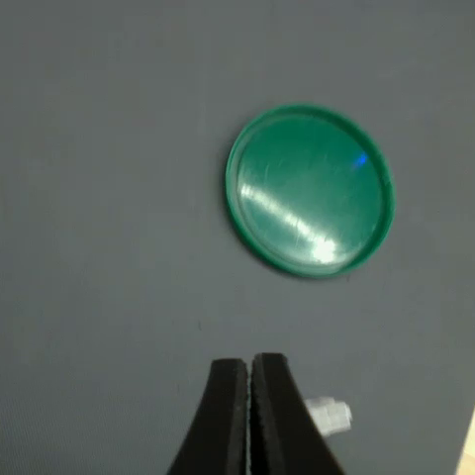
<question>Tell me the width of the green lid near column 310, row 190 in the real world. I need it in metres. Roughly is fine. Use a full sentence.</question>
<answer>In reality, the green lid near column 310, row 190 is 0.08 m wide.</answer>
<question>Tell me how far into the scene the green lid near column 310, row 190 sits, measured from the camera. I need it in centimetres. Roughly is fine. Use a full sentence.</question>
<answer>Along the camera's viewing axis, the green lid near column 310, row 190 is 29 cm out.</answer>
